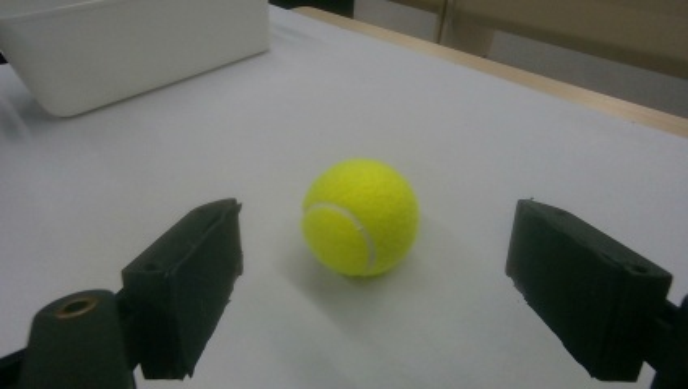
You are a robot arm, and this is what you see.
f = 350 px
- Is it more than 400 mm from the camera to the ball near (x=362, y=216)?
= no
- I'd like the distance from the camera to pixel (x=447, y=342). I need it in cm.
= 18.6
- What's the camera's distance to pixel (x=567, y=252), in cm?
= 7.7
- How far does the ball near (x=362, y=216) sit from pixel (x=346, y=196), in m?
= 0.013
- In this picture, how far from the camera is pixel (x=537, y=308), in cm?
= 8.6
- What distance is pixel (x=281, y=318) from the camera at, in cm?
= 19.4
